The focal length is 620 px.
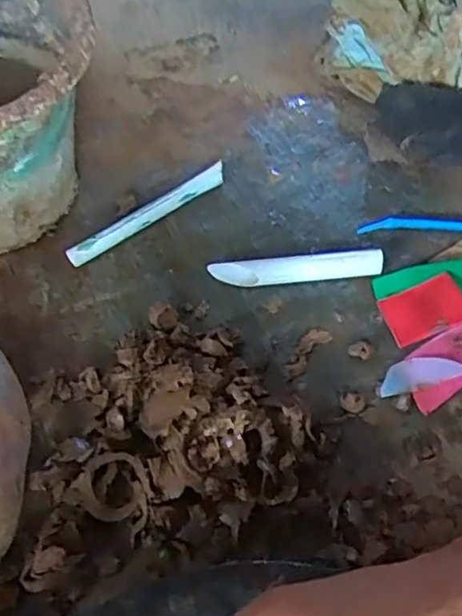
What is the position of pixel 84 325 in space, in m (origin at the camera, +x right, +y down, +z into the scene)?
(-0.124, 0.016, 0.535)

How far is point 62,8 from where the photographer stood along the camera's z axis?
1.698 ft

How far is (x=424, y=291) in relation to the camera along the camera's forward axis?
0.529m

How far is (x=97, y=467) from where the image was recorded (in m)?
0.432

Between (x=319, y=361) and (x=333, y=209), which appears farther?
(x=333, y=209)

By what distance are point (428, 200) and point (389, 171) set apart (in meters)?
0.050

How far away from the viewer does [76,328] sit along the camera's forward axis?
53.5cm

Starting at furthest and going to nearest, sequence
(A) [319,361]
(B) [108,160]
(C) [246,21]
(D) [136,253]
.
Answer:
(C) [246,21], (B) [108,160], (D) [136,253], (A) [319,361]

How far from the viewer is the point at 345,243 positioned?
0.575 meters

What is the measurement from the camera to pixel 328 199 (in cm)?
61.2

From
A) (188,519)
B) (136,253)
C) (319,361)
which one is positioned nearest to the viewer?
(188,519)

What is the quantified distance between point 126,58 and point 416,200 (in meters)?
0.360

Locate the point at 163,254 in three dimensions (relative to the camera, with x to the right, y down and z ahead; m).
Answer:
(-0.060, -0.047, 0.575)

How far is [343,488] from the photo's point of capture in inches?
17.30

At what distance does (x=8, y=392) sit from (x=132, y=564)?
0.467 feet

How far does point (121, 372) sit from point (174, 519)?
125 millimetres

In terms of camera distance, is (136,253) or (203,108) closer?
(136,253)

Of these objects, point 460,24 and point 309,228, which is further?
point 460,24

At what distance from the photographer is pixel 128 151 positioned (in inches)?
25.80

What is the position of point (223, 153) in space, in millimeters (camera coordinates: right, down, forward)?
(-7, -154, 642)

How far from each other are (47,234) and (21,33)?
184 millimetres

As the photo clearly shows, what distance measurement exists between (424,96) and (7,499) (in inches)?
20.89

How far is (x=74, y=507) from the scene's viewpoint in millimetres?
423
